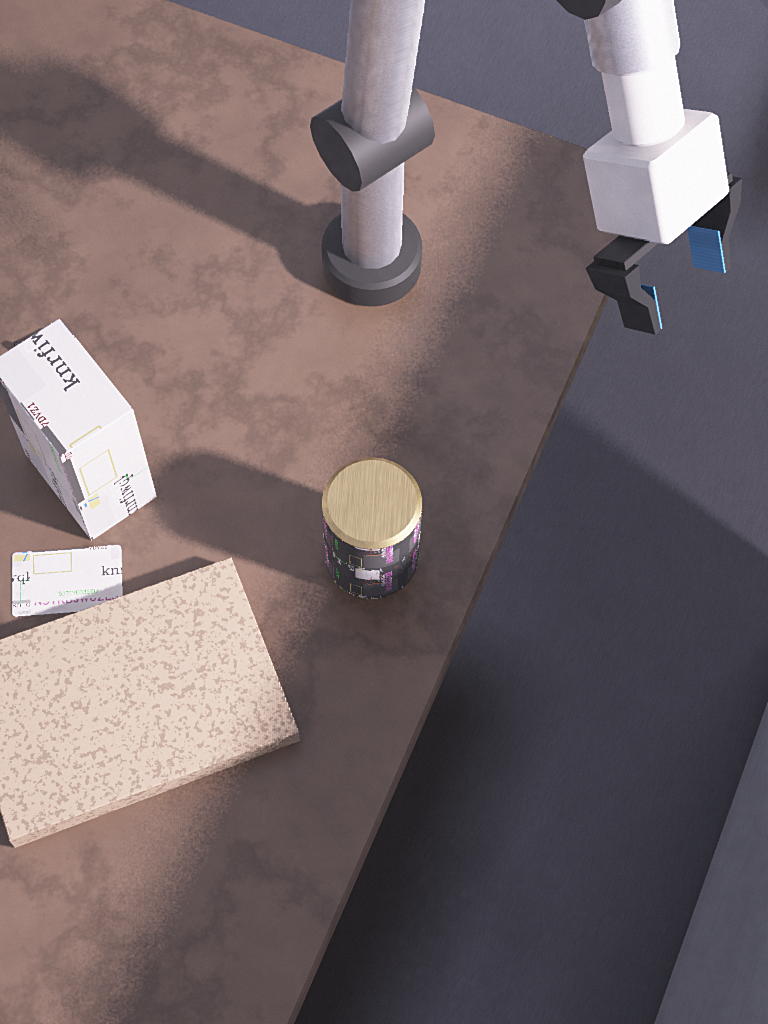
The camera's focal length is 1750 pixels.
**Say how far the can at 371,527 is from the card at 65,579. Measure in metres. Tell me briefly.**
About 0.26 m apart.

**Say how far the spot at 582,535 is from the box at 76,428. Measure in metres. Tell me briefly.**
About 1.04 m apart.

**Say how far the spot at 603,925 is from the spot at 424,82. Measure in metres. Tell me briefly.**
About 1.19 m apart.

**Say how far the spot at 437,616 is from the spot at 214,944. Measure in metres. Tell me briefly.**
About 0.30 m apart.

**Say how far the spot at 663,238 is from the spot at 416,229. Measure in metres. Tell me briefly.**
About 0.49 m apart.

